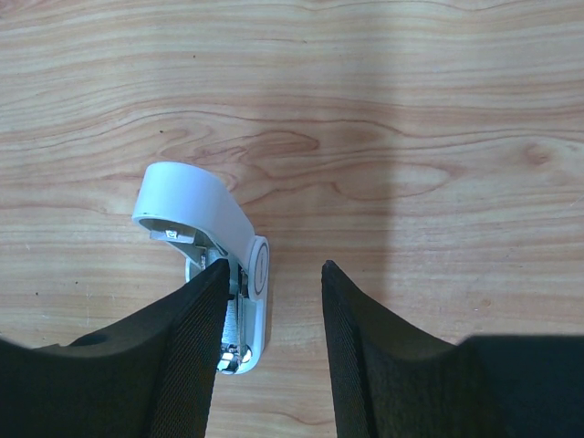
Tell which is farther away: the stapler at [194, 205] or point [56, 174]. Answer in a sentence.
Comparing point [56, 174] and the stapler at [194, 205], the more distant object is point [56, 174].
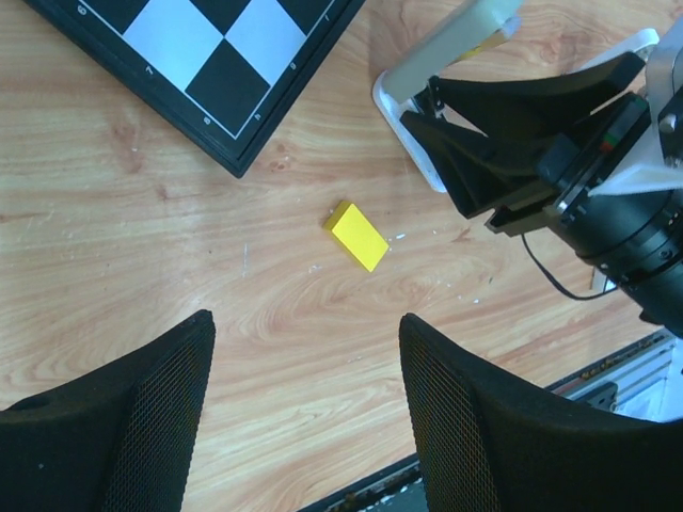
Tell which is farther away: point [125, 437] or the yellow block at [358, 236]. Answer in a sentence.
Comparing the yellow block at [358, 236] and point [125, 437], the more distant object is the yellow block at [358, 236].
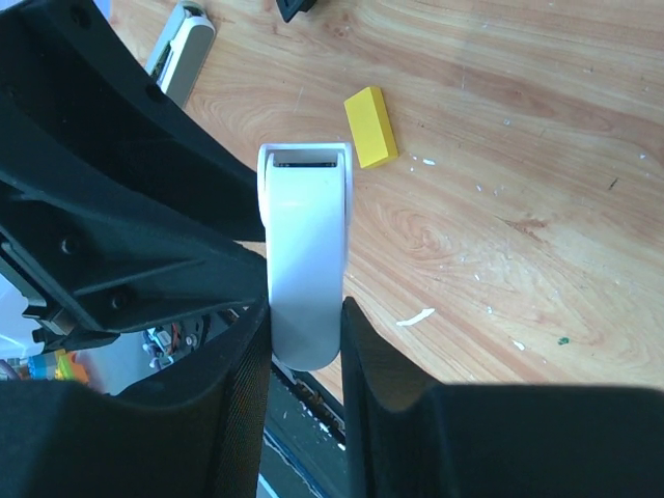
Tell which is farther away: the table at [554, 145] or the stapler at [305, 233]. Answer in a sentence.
Comparing the stapler at [305, 233] and the table at [554, 145], the more distant object is the table.
